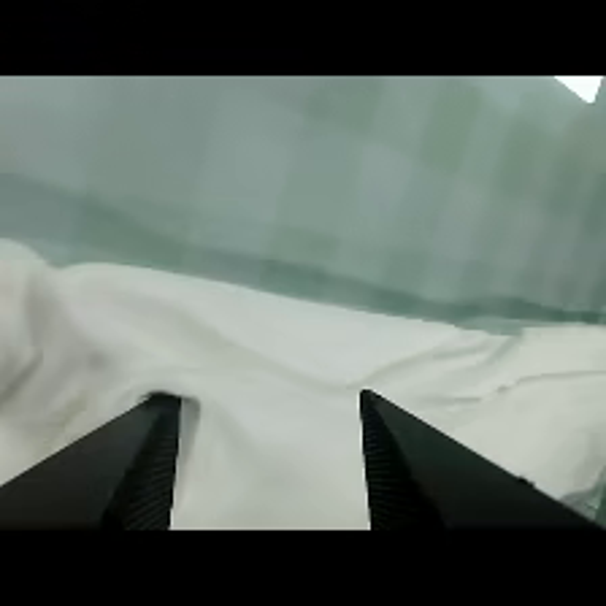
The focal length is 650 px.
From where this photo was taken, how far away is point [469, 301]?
35.8 cm
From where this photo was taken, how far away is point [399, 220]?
29.1 cm
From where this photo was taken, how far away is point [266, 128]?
22.5 cm
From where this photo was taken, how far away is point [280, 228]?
24.1 cm
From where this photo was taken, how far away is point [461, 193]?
32.1 cm
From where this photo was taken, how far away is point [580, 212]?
42.8 cm
